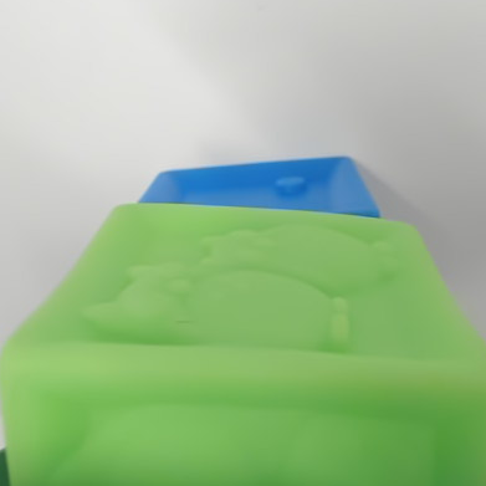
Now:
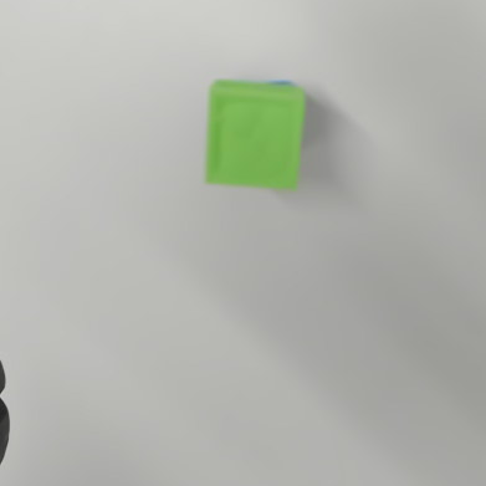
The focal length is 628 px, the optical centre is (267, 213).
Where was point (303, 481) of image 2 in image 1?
out of view
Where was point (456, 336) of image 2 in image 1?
out of view
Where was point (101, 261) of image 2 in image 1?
out of view
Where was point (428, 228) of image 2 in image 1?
out of view
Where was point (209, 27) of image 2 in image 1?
[141, 17]
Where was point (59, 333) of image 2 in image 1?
out of view
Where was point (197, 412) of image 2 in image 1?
out of view
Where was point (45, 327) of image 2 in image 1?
out of view
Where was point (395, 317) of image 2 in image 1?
out of view
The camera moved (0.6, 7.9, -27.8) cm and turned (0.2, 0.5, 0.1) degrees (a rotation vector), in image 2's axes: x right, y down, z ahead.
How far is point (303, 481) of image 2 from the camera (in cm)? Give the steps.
Same point in image 1: out of view, so can't triangulate
Estimated depth ≈ 54.7 cm
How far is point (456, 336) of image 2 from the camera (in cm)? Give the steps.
Same point in image 1: out of view, so can't triangulate
Estimated depth ≈ 50.7 cm
